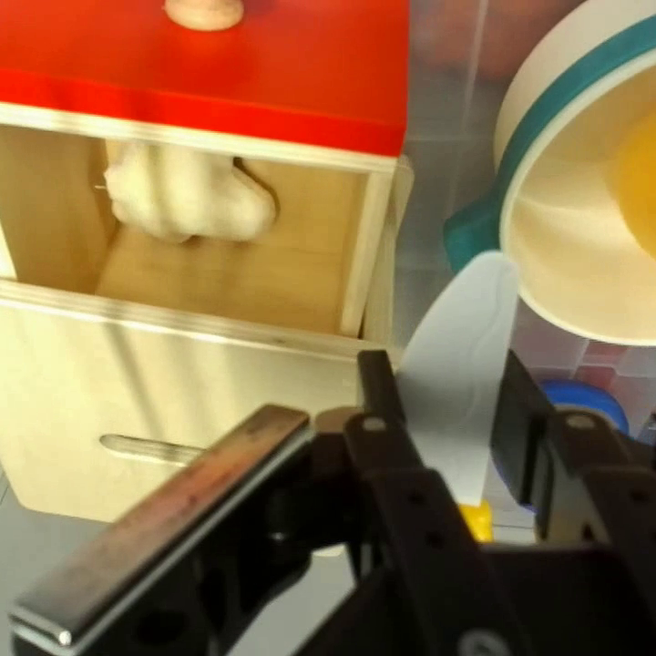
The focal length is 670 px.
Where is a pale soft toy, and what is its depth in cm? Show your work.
Pixel: (184, 194)
Endpoints: (106, 187), (274, 202)
Apparent span = √((274 - 106)² + (202 - 187)²) = 169 px
Physical span ≈ 6.3 cm
Depth = focal length · physical span / apparent span = 670 · 6.3 / 169 = 25.0 cm
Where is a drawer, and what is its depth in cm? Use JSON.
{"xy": [111, 381], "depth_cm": 22.0}
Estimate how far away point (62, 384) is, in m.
0.226
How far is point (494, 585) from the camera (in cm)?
7.7
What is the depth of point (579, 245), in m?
0.279
